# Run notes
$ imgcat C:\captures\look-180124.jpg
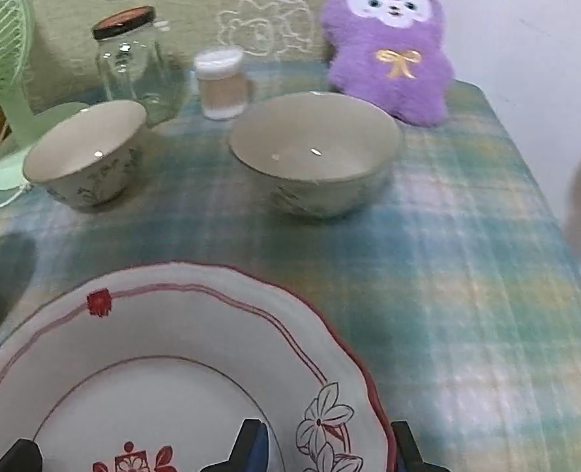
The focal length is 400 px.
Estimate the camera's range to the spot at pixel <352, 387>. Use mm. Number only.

104

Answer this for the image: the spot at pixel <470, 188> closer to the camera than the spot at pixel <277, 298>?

no

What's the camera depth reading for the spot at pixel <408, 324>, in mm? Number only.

252

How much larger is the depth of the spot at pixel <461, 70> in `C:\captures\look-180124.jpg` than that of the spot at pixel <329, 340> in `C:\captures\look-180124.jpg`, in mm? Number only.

396

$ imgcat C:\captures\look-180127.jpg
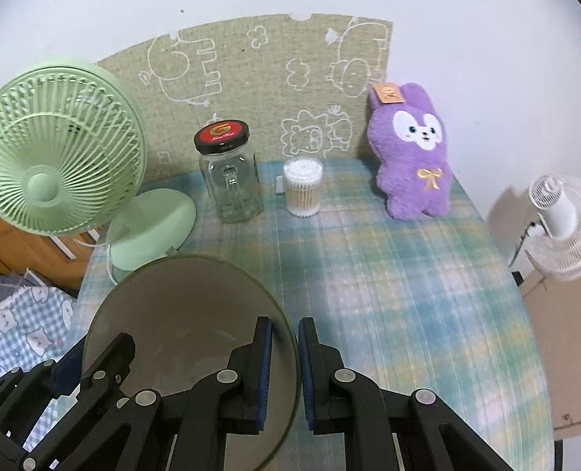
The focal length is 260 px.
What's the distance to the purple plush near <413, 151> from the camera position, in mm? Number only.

334

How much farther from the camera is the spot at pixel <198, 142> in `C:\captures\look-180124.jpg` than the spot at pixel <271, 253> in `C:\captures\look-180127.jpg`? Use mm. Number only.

62

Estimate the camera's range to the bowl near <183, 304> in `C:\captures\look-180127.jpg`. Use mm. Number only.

147

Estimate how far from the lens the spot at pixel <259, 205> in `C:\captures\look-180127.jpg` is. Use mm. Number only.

385

